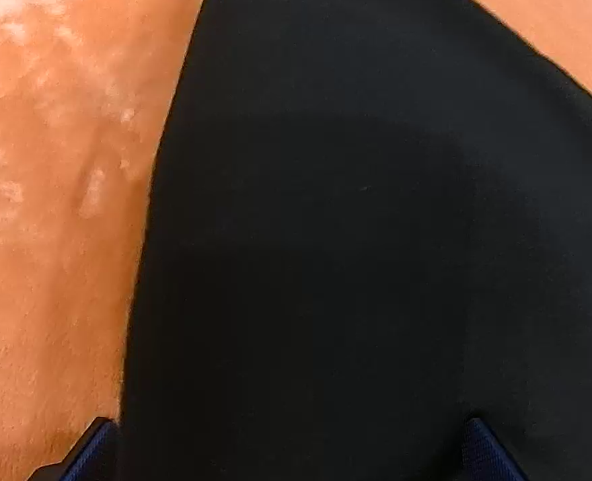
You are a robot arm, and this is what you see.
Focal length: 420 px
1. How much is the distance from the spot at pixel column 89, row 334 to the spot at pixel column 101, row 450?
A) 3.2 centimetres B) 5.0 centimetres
A)
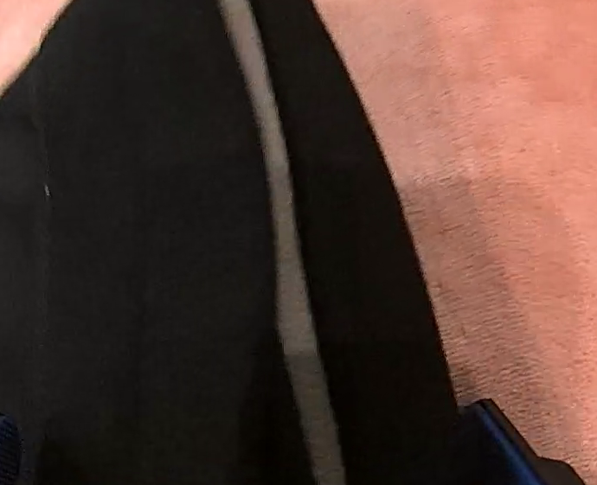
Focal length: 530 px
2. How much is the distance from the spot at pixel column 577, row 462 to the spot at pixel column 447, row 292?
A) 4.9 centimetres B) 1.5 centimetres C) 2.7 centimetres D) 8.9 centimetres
A)
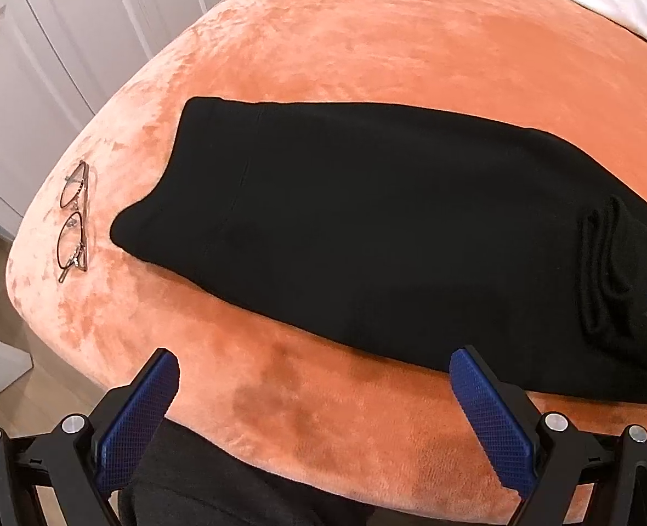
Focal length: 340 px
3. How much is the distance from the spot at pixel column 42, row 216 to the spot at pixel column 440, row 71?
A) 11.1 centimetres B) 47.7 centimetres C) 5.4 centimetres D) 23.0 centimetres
B)
